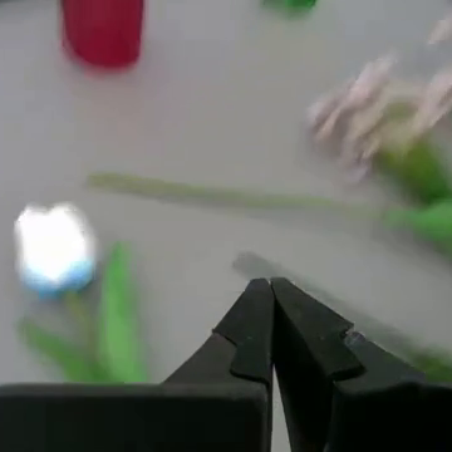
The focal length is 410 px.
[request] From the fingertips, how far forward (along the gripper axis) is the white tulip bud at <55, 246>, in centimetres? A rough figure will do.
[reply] 9 centimetres.
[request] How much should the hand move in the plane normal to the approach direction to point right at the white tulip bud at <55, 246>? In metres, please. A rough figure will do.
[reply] 0.10 metres to the left, then 0.02 metres down.
